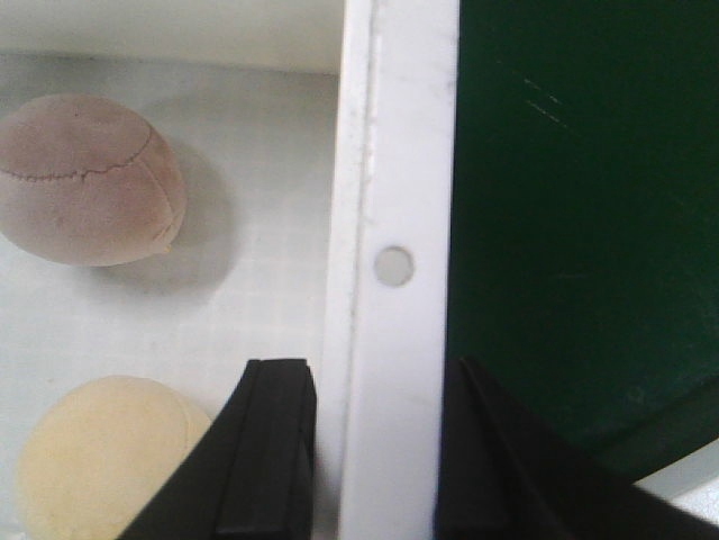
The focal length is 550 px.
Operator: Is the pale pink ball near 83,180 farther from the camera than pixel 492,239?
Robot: no
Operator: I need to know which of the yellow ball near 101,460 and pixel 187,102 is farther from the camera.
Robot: pixel 187,102
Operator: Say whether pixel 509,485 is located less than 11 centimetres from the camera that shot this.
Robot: yes
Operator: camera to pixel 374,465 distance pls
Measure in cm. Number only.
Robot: 8.1
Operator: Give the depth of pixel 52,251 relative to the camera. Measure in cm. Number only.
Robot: 24.0
